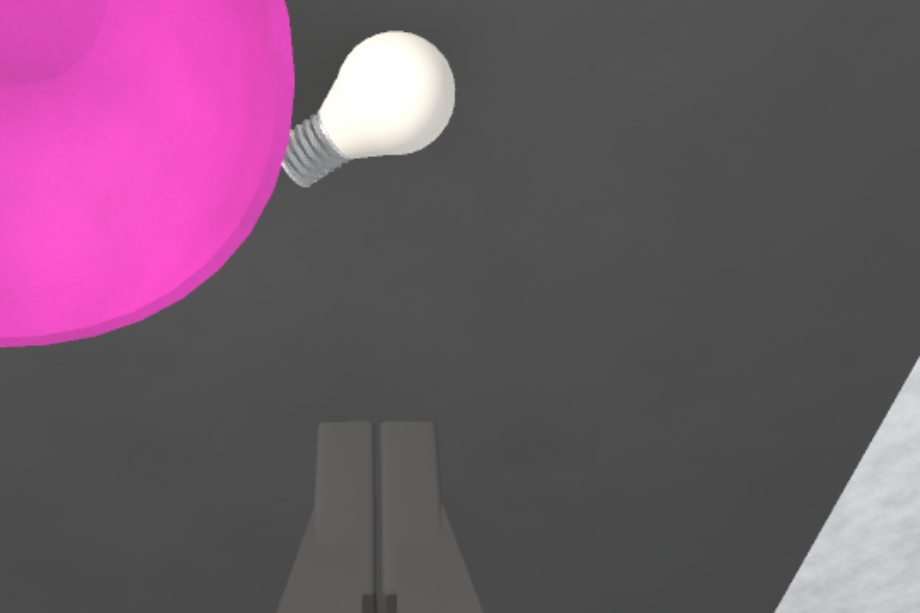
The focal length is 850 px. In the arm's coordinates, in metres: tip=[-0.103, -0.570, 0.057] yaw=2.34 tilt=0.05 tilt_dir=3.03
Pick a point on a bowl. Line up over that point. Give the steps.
Bowl: at (46, 116)
Spot straight below the gripper: (360, 139)
Gap right in the picture ~ -0.075 m
Gap up in the picture ~ 0.012 m
Picture right, in the arm's axes = (cos(yaw), sin(yaw)) = (cos(2.34), sin(2.34)) = (-0.696, 0.718)
Picture up, in the arm's axes = (-sin(yaw), cos(yaw)) = (-0.718, -0.696)
Move = gap right * picture right + gap up * picture up = -0.075 * (-0.696, 0.718) + 0.012 * (-0.718, -0.696) = (0.044, -0.062) m
Goal = tip + move = (-0.103, -0.570) + (0.044, -0.062) = (-0.059, -0.632) m
Distance to move = sqrt(0.044**2 + (-0.062)**2) = 0.076 m
Lined up to begin with (within 0.02 m)? 0.076 >= 0.02, so no
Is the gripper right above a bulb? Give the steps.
Bulb: at (375, 106)
Spot straight below the gripper: (360, 139)
Gap right in the picture ~ 0.003 m
Gap up in the picture ~ 0.023 m
Picture right, in the arm's axes = (cos(yaw), sin(yaw)) = (cos(2.34), sin(2.34)) = (-0.696, 0.718)
Picture up, in the arm's axes = (-sin(yaw), cos(yaw)) = (-0.718, -0.696)
Move = gap right * picture right + gap up * picture up = 0.003 * (-0.696, 0.718) + 0.023 * (-0.718, -0.696) = (-0.019, -0.014) m
Goal = tip + move = (-0.103, -0.570) + (-0.019, -0.014) = (-0.122, -0.584) m
Distance to move = sqrt((-0.019)**2 + (-0.014)**2) = 0.024 m
Lined up (within 0.02 m)? 0.024 >= 0.02, so no
